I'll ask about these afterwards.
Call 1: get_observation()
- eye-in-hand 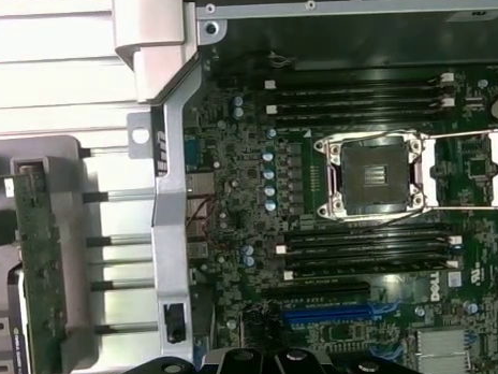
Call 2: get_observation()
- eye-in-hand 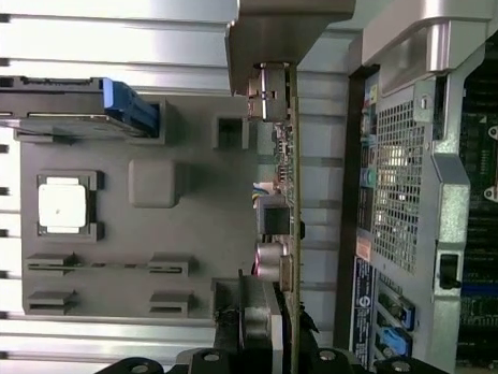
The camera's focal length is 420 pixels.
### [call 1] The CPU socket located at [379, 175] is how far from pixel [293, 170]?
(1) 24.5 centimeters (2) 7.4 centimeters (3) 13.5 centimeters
(2) 7.4 centimeters

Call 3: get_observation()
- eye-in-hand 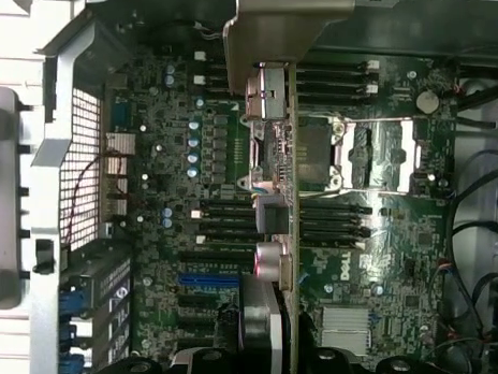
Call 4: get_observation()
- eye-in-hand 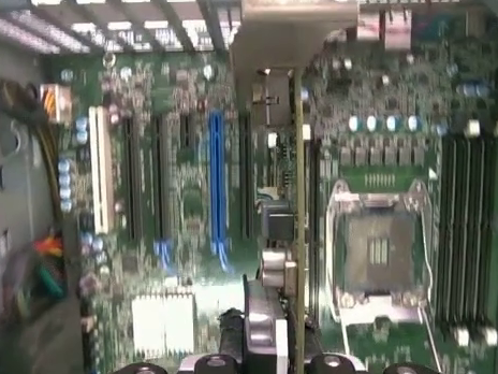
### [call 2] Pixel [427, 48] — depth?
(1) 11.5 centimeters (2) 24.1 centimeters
(2) 24.1 centimeters

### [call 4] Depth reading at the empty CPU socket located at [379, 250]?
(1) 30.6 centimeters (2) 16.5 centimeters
(1) 30.6 centimeters

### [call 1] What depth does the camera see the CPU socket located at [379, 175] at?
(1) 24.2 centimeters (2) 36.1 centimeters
(2) 36.1 centimeters

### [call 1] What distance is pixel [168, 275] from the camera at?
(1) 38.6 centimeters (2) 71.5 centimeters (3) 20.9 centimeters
(3) 20.9 centimeters

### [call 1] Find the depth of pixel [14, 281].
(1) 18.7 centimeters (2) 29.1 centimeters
(2) 29.1 centimeters

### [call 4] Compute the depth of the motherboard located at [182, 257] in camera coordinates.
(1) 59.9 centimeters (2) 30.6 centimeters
(2) 30.6 centimeters

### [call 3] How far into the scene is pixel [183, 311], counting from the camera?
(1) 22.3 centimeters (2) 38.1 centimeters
(2) 38.1 centimeters

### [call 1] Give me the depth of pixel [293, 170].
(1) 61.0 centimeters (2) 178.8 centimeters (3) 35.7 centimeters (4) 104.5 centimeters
(3) 35.7 centimeters

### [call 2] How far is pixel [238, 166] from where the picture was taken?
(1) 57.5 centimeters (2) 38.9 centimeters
(2) 38.9 centimeters

